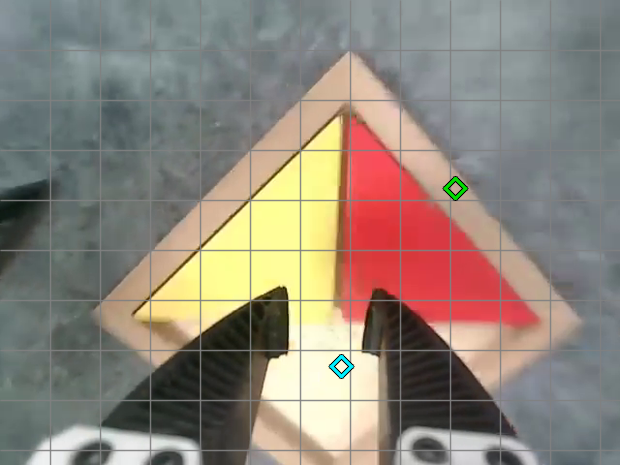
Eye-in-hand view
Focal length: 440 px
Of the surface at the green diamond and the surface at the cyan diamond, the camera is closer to the surface at the green diamond.
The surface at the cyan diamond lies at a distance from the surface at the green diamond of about 7.8 centimetres.
